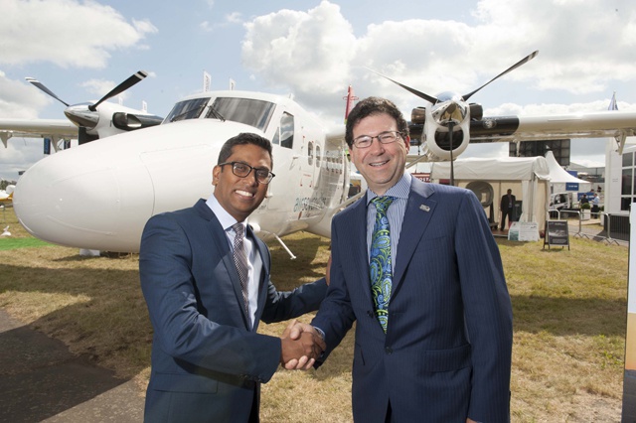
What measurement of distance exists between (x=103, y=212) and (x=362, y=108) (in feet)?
9.91

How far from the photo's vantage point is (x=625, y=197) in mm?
24500

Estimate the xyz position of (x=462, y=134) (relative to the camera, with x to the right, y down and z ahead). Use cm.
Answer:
(292, -155, 833)

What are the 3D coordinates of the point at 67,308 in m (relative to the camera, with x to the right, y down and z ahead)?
(-4.11, 1.59, 6.76)

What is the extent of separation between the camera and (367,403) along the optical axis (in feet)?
6.26

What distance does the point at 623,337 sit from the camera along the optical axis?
5852 millimetres

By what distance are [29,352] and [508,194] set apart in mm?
18743

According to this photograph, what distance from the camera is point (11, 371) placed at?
15.0 feet

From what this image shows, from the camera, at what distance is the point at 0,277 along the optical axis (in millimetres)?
8844

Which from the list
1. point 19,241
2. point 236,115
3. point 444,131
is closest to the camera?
point 236,115

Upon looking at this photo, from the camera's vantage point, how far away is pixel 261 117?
21.7 ft

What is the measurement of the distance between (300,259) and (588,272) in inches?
297

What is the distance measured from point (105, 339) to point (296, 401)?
9.98 feet

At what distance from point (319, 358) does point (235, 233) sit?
76cm

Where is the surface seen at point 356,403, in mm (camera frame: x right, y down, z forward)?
(184, 925, 1985)

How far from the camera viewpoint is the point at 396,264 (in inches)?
71.0

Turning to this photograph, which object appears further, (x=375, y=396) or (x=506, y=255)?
(x=506, y=255)

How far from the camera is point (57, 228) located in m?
3.95

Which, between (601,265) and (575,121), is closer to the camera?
(575,121)

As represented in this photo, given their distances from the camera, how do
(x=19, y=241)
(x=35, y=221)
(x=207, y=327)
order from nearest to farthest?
1. (x=207, y=327)
2. (x=35, y=221)
3. (x=19, y=241)

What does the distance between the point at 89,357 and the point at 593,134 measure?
475 inches

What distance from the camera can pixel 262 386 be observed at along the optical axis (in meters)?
4.21

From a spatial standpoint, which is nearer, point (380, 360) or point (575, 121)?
point (380, 360)
